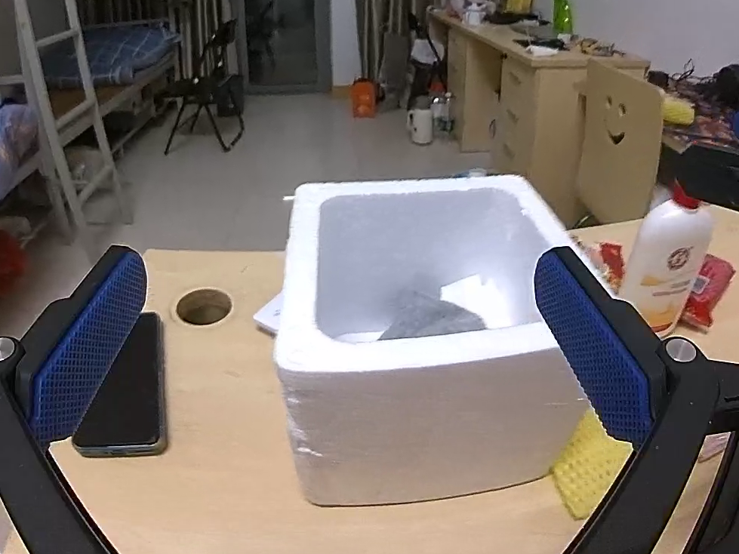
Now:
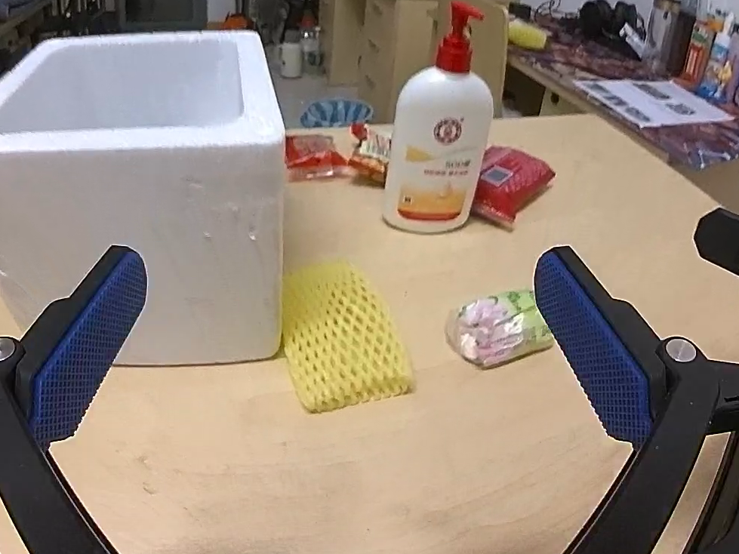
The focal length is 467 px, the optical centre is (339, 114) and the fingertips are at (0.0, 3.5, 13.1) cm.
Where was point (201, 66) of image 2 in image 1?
[475, 216]
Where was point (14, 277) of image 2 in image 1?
[329, 456]
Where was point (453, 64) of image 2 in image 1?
[691, 199]
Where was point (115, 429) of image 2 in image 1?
out of view
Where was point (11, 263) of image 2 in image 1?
[334, 448]
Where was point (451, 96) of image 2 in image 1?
[684, 228]
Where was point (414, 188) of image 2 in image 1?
[642, 307]
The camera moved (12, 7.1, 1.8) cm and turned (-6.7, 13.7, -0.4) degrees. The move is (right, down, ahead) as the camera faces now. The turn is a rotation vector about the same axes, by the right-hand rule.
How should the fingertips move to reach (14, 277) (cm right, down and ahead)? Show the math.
Same point in image 1: (329, 456)
Lens distortion: too large to triangulate
Estimated depth ≈ 19.7 cm
Right of the camera ≈ -17.7 cm
Down from the camera ≈ 8.9 cm
From the fingertips = (right, down, depth) - fingertips = (-17.7, 8.9, 19.7) - (0.0, 3.5, 13.1) = (-17.7, 5.4, 6.6) cm
Between the fingers? no
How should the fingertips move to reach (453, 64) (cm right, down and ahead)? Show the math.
Same point in image 1: (691, 199)
Lens distortion: too large to triangulate
Estimated depth ≈ 34.3 cm
Right of the camera ≈ 8.6 cm
Down from the camera ≈ -3.8 cm
From the fingertips = (right, down, depth) - fingertips = (8.6, -3.8, 34.3) - (0.0, 3.5, 13.1) = (8.6, -7.3, 21.2) cm
Between the fingers? no
